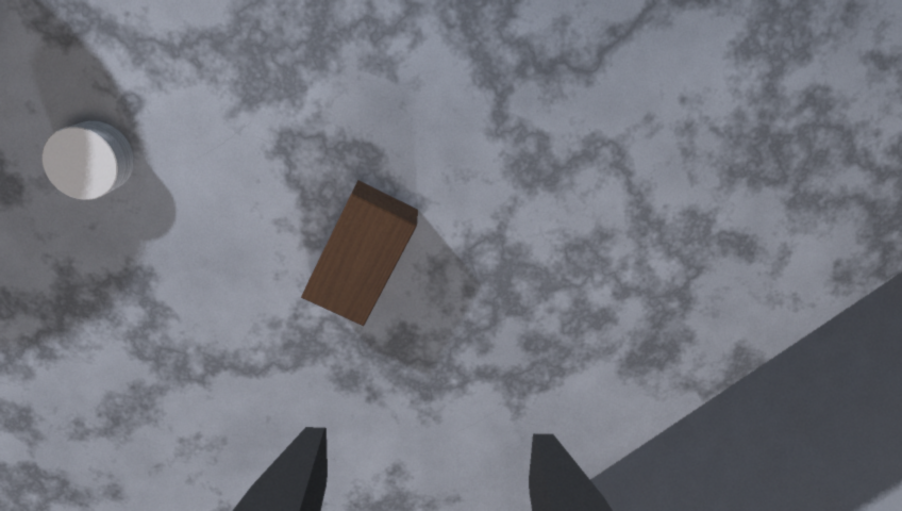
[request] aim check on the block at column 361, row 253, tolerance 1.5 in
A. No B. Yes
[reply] A
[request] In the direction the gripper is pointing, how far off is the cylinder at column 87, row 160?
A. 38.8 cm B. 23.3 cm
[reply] B
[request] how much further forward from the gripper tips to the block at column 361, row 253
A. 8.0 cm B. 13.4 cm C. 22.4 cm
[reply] C
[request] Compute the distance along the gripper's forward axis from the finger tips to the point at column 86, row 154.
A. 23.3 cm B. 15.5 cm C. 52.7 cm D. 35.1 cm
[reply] A
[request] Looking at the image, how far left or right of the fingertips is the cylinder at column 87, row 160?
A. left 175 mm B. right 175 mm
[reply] A
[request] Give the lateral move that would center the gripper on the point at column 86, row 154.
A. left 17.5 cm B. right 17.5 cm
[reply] A
